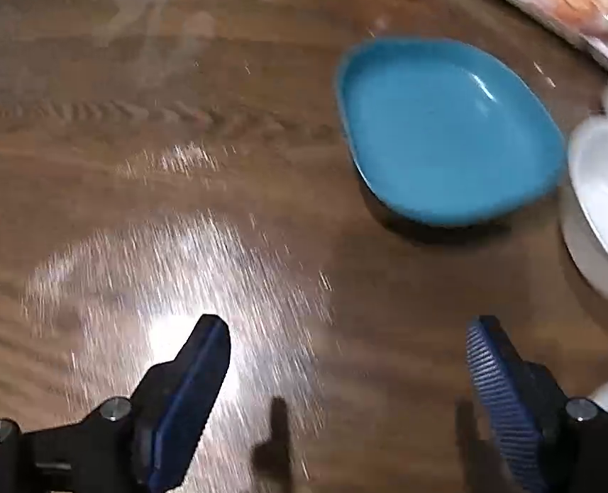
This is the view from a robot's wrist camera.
Question: Tell me which of the point at x=345, y=403 and the point at x=327, y=245 sits nearer to the lens.
Answer: the point at x=345, y=403

Question: what depth is the point at x=450, y=83 at
Answer: about 25.8 centimeters

Question: What's the distance to the point at x=462, y=141 from the camera position?
Answer: about 24.2 centimeters

Question: From the camera, how far is the point at x=325, y=367?
Answer: about 18.3 centimeters

Question: Report the depth value at the point at x=515, y=230.
Answer: about 21.8 centimeters

Question: Depth of the point at x=57, y=135 from the viewer?
Answer: about 23.7 centimeters

Question: Please compute the straight-line distance between the point at x=450, y=83 and the point at x=515, y=230.
Answer: about 10.8 centimeters

Question: Give the 3D distance separating the point at x=327, y=245 and the point at x=325, y=367.
Answer: about 6.0 centimeters

